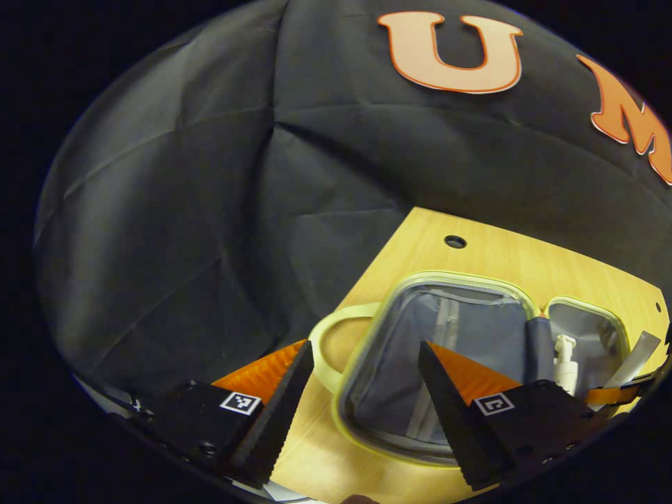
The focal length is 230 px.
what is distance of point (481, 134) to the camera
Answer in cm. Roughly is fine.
Estimated at 34cm.
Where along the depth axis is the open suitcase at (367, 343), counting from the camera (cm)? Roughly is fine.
The depth is 23cm.
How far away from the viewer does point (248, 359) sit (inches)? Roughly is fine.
It's 27in away.
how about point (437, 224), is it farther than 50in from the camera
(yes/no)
No
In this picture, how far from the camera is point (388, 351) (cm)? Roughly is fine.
Close to 24cm.
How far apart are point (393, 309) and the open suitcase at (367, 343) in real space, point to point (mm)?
Around 73mm.
